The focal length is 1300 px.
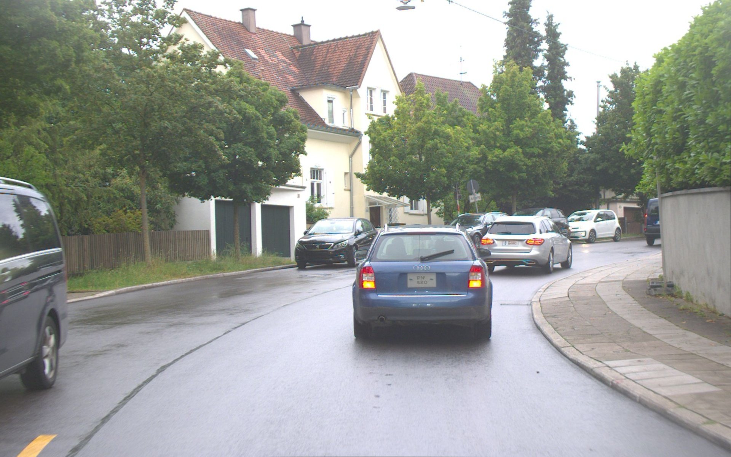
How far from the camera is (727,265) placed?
1776cm

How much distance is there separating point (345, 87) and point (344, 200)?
495cm

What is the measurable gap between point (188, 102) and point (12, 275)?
23.1 m

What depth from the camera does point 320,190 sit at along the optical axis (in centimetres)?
5531

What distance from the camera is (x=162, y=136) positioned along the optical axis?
33049 millimetres

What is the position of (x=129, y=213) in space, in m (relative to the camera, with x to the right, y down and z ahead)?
(-7.07, -0.30, 39.50)

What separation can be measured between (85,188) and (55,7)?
1779cm

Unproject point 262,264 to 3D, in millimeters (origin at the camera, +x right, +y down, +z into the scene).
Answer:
(-2907, 1166, 37832)

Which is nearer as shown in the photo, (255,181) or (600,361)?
(600,361)

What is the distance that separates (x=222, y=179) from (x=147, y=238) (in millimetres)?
4135

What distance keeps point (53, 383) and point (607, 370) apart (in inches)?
208

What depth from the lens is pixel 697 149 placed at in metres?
18.9

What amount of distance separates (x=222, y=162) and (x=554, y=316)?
16.3 meters

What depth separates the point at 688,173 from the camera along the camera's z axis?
19.5 meters

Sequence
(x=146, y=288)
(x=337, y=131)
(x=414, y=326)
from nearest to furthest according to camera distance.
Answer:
1. (x=414, y=326)
2. (x=146, y=288)
3. (x=337, y=131)

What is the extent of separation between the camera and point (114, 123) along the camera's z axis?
32.2 meters

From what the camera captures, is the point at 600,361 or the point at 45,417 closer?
the point at 45,417

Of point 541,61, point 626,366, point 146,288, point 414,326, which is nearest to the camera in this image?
point 626,366

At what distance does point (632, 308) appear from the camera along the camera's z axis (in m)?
20.1

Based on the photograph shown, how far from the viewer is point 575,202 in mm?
69107

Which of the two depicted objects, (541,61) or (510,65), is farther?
(541,61)

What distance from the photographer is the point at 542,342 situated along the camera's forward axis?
16195 millimetres

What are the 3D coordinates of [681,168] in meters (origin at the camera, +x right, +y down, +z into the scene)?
(4.78, -0.83, 19.60)
